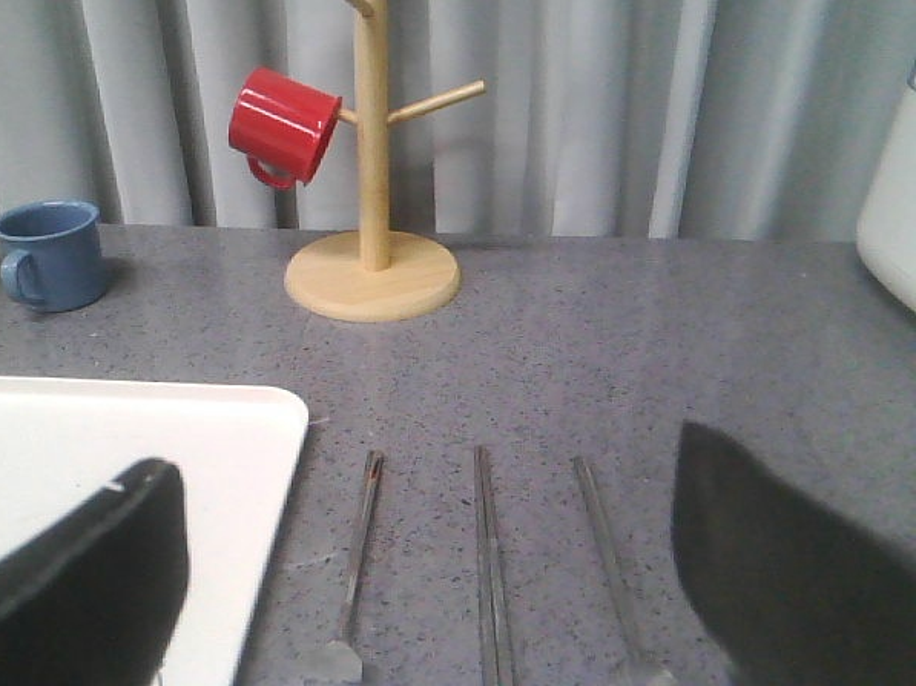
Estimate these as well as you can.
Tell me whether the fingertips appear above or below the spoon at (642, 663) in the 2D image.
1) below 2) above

2) above

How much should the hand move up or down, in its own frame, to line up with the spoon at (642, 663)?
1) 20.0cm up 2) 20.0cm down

2) 20.0cm down

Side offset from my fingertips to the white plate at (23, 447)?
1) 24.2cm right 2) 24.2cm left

2) 24.2cm left

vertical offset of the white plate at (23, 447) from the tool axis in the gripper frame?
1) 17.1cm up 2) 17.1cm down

2) 17.1cm down

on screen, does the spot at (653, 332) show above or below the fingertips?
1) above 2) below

1) above

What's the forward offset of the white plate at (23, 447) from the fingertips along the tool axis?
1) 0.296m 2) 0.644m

1) 0.296m

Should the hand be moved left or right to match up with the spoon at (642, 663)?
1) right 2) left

1) right

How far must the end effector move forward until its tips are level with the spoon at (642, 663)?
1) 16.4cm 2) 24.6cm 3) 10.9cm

1) 16.4cm

